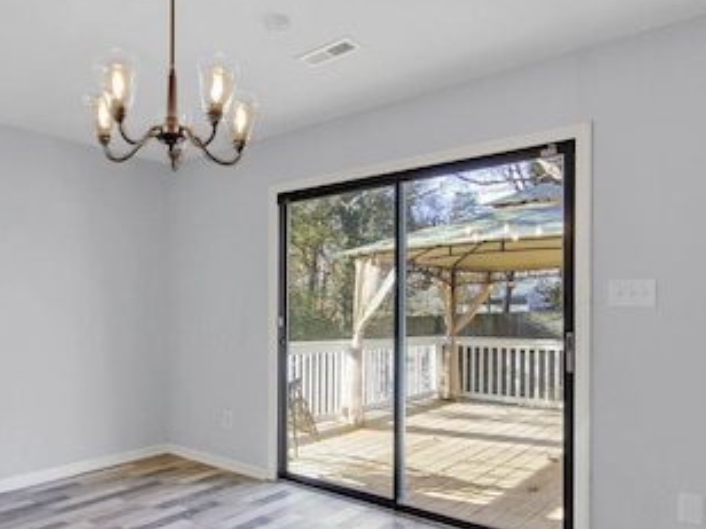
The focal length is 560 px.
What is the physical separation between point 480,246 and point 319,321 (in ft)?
4.06

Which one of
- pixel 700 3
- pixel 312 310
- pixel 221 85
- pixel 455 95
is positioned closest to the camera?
pixel 221 85

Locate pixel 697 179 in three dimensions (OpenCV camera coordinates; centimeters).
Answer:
(143, -34, 288)

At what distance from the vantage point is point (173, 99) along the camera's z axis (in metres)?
1.98

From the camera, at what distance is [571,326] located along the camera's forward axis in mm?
3100

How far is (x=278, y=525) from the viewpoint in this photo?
123 inches

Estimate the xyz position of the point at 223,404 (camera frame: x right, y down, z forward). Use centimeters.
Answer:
(-106, 112, 425)

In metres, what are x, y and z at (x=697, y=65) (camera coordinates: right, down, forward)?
(1.43, -0.85, 2.92)

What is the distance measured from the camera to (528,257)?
352 centimetres

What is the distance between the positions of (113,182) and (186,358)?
1571 mm

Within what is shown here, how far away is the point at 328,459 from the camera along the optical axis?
4305 millimetres

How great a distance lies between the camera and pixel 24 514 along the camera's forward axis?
294 centimetres

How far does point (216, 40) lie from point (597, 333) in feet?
7.61

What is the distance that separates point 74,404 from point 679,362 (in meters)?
3.68

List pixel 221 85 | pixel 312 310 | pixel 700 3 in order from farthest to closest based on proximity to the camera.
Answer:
pixel 312 310 → pixel 700 3 → pixel 221 85

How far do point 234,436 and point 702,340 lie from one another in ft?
9.62

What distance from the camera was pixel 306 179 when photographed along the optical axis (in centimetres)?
400

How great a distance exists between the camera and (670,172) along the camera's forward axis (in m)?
2.93

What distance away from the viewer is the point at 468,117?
344cm

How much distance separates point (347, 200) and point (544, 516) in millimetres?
2285

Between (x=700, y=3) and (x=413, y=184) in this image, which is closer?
(x=700, y=3)

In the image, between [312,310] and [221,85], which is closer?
[221,85]

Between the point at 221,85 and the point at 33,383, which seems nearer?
the point at 221,85
